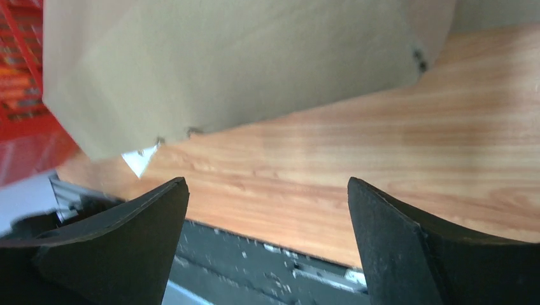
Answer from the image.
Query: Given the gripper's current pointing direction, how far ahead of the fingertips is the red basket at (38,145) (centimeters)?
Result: 17.2
